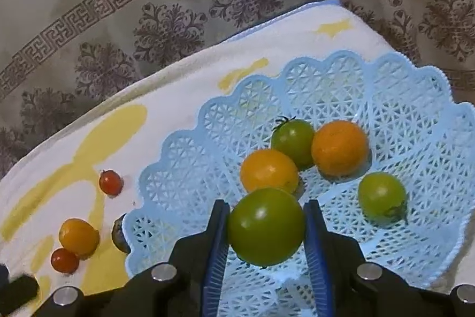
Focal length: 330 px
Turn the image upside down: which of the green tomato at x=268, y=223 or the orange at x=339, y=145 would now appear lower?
the orange

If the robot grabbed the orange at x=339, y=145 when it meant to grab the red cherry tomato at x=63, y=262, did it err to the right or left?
right

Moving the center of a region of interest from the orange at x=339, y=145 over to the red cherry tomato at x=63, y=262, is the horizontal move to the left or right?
left

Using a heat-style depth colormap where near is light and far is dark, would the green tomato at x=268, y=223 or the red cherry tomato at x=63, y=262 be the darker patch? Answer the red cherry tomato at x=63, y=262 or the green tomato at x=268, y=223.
the red cherry tomato

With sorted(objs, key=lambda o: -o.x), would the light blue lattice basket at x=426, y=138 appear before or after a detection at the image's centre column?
before

